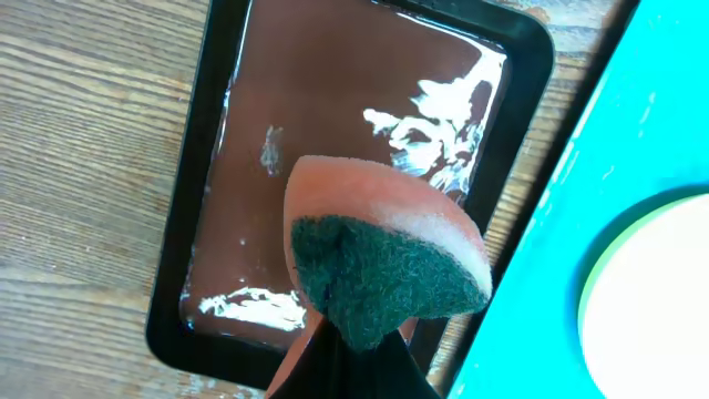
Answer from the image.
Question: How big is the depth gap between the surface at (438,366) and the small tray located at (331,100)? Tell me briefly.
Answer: by 53 millimetres

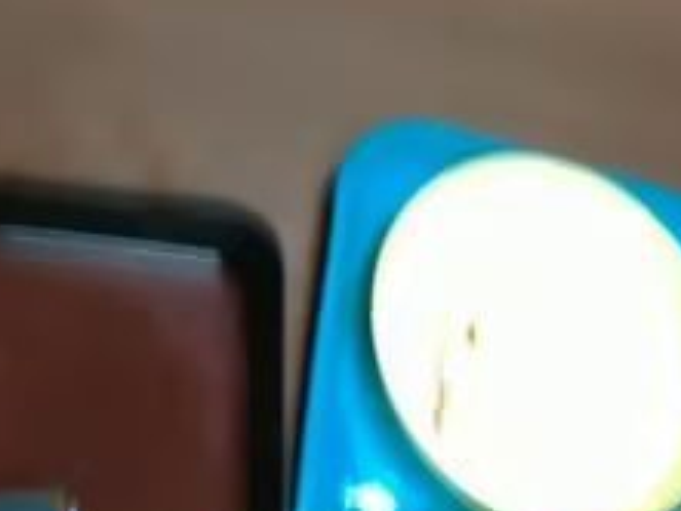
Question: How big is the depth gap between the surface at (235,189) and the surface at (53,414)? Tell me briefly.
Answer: by 77 millimetres

